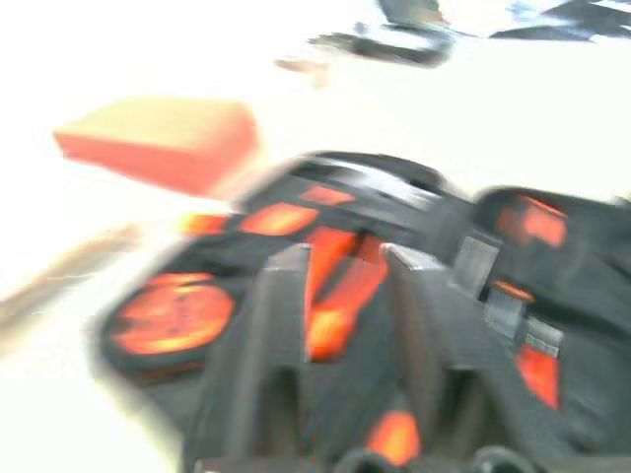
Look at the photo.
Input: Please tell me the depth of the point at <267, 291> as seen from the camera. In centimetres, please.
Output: 7.2 centimetres
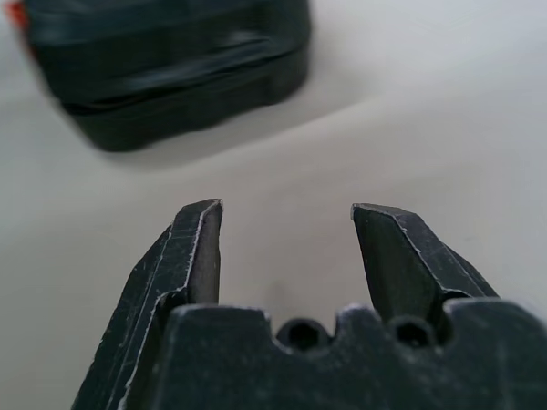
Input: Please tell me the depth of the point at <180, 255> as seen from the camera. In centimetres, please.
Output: 6.7 centimetres
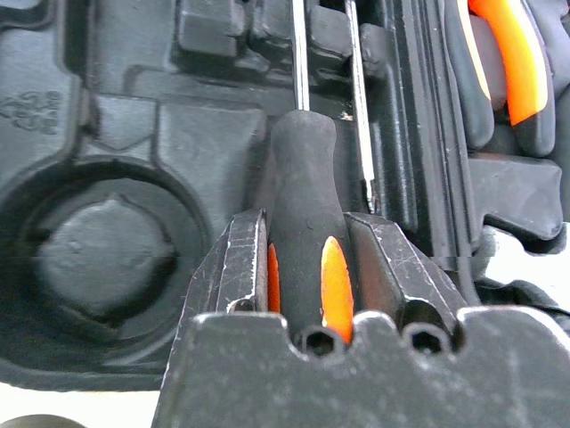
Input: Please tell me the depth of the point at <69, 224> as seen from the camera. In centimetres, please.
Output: 9.3 centimetres
